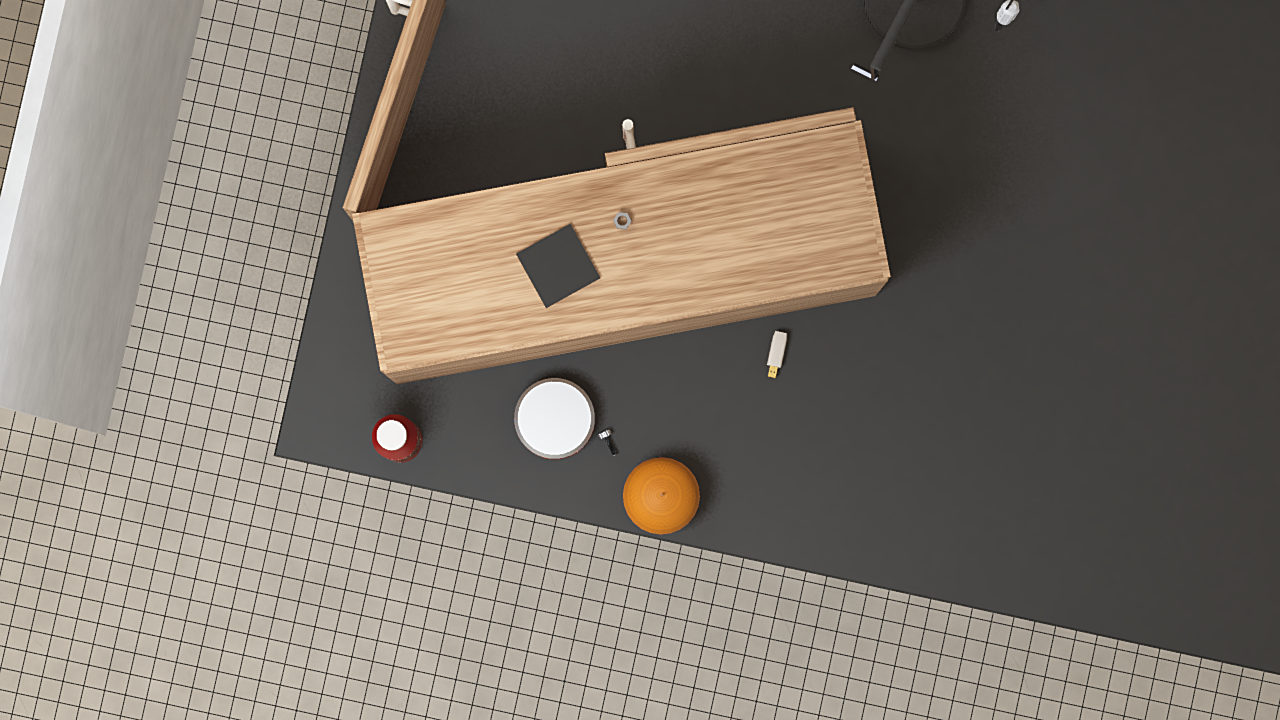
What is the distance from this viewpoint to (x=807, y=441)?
402.0 cm

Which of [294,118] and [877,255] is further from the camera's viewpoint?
[294,118]

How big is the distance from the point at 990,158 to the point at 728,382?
368 mm

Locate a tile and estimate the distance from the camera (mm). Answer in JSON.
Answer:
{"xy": [558, 266], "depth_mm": 3822}

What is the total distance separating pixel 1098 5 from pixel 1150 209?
22.5 centimetres

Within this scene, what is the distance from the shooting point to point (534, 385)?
157.10 inches

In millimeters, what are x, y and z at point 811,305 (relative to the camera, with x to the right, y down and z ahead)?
(181, -57, 3990)

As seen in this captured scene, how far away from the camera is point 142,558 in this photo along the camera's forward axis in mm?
4827

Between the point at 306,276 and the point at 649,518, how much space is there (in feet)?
3.400

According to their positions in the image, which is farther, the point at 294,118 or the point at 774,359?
the point at 294,118

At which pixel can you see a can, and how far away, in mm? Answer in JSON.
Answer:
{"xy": [554, 418], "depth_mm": 3986}

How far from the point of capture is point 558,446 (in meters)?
3.984

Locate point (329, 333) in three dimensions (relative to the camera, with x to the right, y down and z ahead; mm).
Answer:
(-330, -28, 4026)

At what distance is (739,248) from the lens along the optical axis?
382.8 cm

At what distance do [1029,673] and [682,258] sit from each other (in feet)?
3.939

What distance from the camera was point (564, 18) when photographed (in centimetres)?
404.7

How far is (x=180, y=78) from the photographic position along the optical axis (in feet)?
15.782

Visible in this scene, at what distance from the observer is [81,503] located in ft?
15.850

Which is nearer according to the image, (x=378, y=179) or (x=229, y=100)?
(x=378, y=179)
